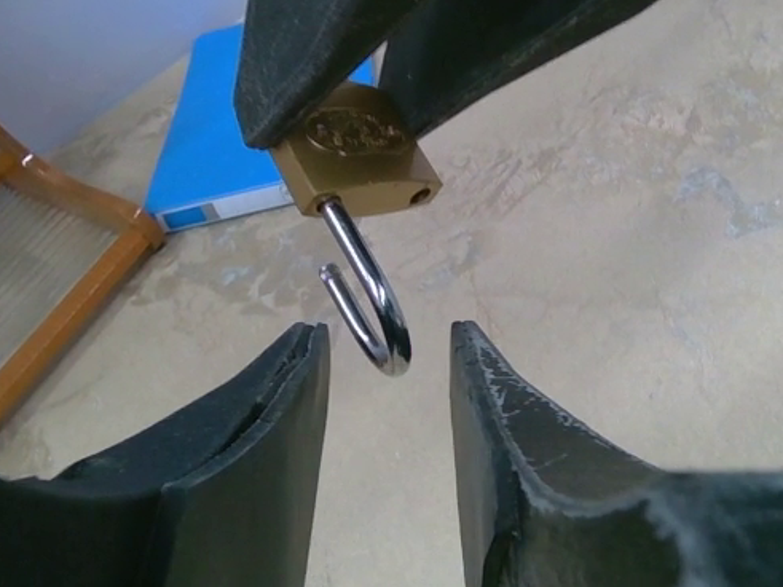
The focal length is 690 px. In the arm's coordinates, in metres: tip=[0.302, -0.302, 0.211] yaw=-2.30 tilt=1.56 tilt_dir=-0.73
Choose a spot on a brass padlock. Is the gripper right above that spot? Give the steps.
Brass padlock: at (354, 168)
Going straight down, the gripper lands at: (511, 579)
Error right in the picture ≈ 0.001 m
Error up in the picture ≈ 0.023 m
Picture right, in the arm's axes = (cos(yaw), sin(yaw)) = (cos(-2.30), sin(-2.30)) = (-0.666, -0.746)
Picture up, in the arm's axes = (-sin(yaw), cos(yaw)) = (0.746, -0.666)
Move = error right × picture right + error up × picture up = 0.001 × (-0.666, -0.746) + 0.023 × (0.746, -0.666) = (0.016, -0.016) m
Target = tip + move = (0.302, -0.302) + (0.016, -0.016) = (0.318, -0.318) m
Distance to move = √(0.016² + (-0.016)²) = 0.023 m
Lined up (within 0.02 m)? 0.023 ≥ 0.02, so no
